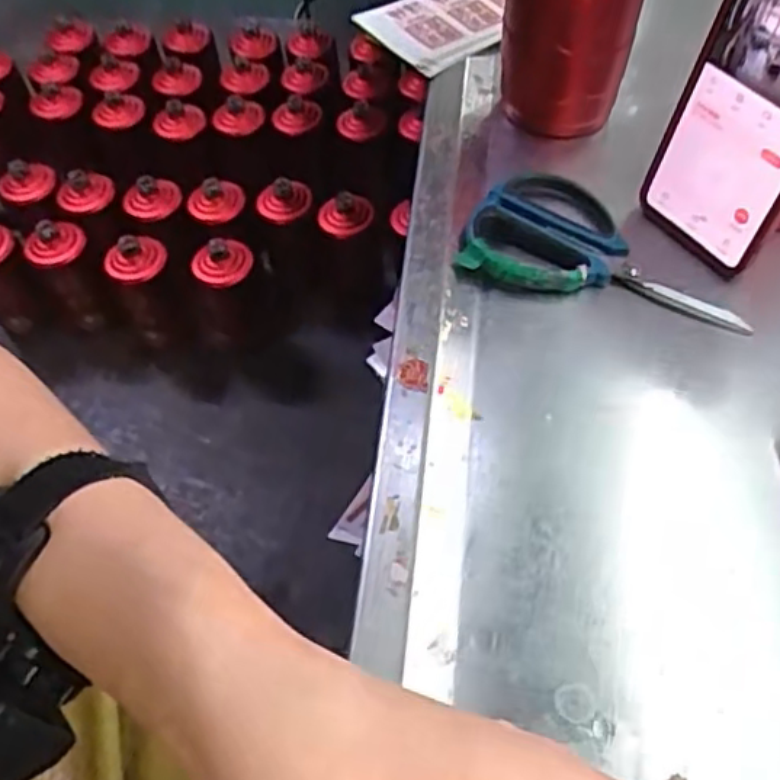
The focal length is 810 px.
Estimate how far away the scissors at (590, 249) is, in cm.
46.7
